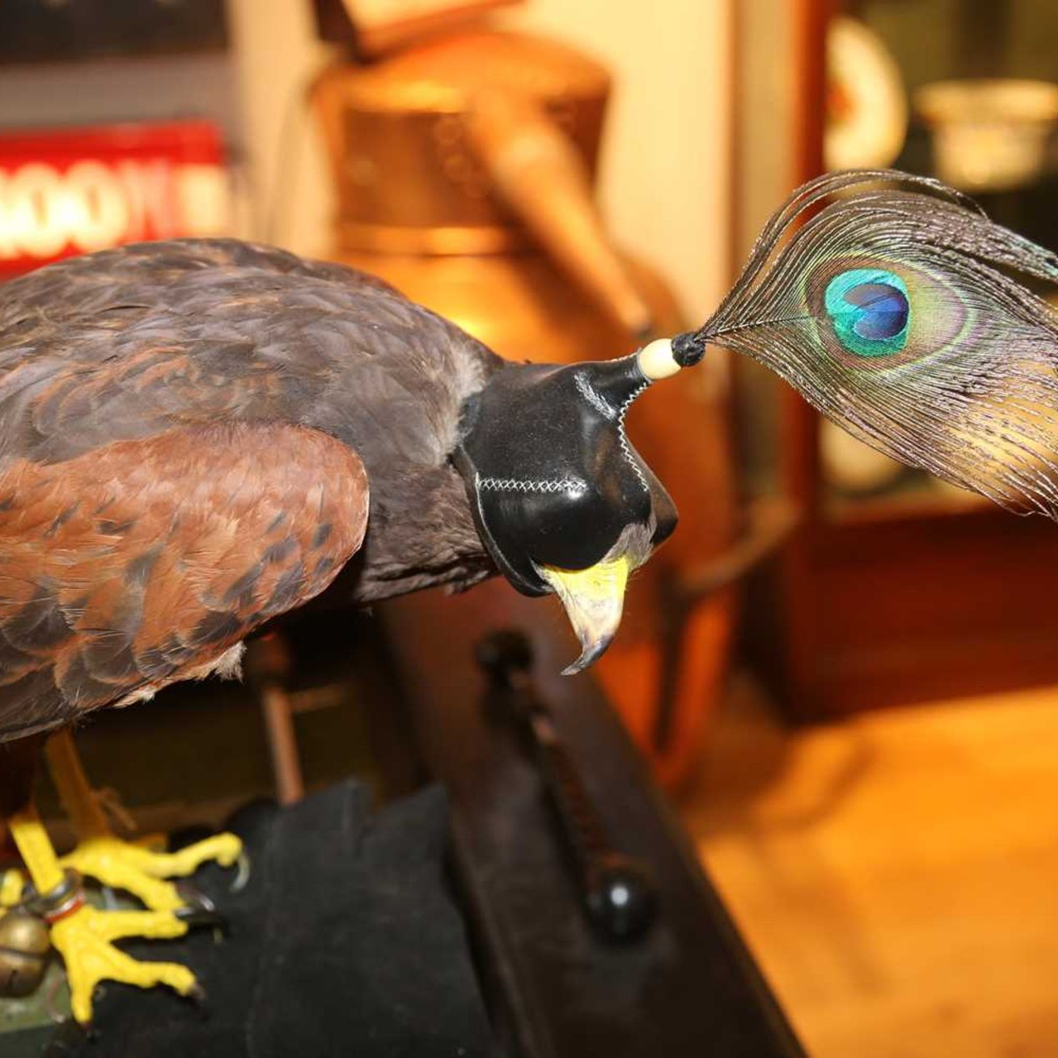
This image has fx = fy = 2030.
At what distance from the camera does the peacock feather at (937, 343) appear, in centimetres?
64.5 centimetres

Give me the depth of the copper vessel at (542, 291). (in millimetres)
1271 millimetres

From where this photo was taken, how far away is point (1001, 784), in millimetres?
1584 millimetres

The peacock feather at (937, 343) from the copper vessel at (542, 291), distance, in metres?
0.646 metres

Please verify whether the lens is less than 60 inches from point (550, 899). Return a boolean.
true

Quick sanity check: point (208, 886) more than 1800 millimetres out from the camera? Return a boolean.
false

